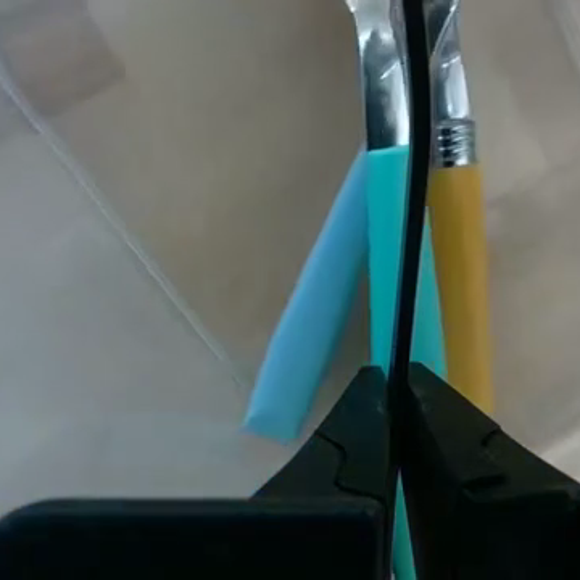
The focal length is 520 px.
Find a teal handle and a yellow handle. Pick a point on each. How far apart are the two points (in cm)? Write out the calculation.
Teal handle: at (387, 160), depth ~ 10.6 cm
Yellow handle: at (455, 184), depth ~ 10.9 cm
Offset in the image plane ~ 1.5 cm
Depth offset = 10.9 - 10.6 = 0.3 cm
Distance = sqrt(offset in the image plane**2 + depth offset**2) = sqrt(1.5**2 + 0.3**2) = 1.5 cm
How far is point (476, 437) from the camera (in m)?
0.073
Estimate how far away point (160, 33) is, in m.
0.116
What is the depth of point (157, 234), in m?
0.127
